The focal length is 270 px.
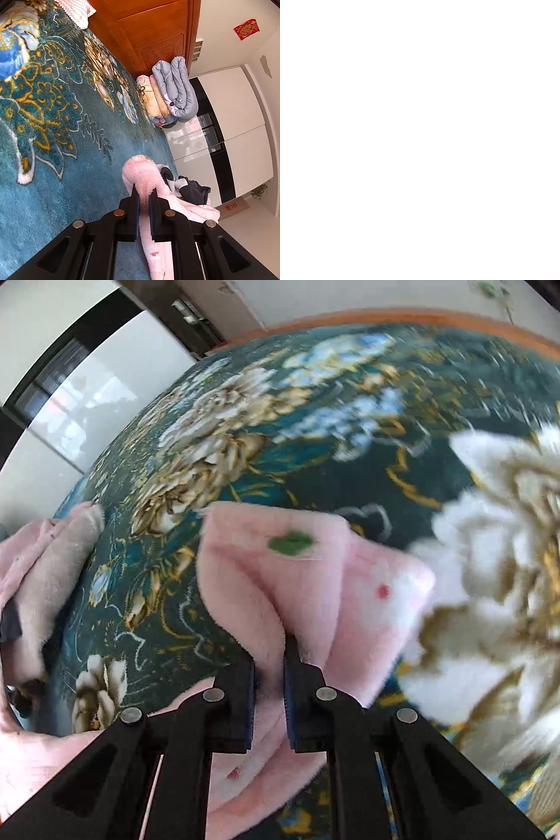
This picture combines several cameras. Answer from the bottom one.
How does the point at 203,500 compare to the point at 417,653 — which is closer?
the point at 417,653

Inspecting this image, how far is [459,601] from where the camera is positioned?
0.10m

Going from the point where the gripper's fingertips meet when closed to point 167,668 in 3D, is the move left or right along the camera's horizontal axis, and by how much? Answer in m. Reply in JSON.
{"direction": "left", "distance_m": 0.078}

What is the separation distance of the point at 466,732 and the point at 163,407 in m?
1.00

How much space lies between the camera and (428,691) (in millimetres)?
93

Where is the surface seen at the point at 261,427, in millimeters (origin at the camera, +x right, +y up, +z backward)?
(-19, 155, -280)

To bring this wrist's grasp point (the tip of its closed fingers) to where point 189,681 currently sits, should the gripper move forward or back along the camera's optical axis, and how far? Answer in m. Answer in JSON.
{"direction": "forward", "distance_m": 0.031}

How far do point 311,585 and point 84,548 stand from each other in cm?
41.9

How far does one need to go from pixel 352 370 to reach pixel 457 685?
0.34m

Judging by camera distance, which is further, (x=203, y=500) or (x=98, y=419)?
(x=98, y=419)

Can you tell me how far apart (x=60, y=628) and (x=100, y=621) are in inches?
6.60

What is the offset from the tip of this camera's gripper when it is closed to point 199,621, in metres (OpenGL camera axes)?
(-0.051, 0.001, -0.052)

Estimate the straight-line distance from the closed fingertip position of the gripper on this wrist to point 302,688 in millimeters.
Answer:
49

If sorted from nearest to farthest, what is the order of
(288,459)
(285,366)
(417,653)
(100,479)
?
(417,653), (288,459), (285,366), (100,479)

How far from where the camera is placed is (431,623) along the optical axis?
0.11 m

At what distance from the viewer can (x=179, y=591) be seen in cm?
20.4

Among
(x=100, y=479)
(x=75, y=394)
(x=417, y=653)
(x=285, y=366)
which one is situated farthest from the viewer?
(x=75, y=394)

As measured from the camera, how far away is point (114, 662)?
213mm

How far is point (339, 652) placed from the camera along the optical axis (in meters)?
0.12

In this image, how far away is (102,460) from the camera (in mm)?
910

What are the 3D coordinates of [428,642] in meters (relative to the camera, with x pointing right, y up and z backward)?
(0.070, -0.036, -0.104)

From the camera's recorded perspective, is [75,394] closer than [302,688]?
No

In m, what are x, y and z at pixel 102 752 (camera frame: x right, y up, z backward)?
(-0.046, -0.050, -0.043)

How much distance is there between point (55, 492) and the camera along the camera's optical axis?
49.17 inches

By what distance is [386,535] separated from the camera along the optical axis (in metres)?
0.14

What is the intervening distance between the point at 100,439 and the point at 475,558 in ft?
6.14

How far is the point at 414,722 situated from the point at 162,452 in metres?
0.52
